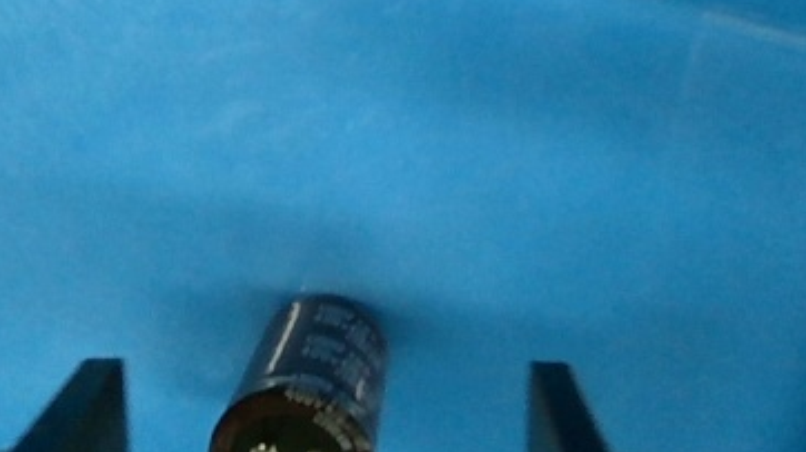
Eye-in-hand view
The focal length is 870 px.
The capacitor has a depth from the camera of 153 mm.
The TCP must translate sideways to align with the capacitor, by 5 mm to the left.
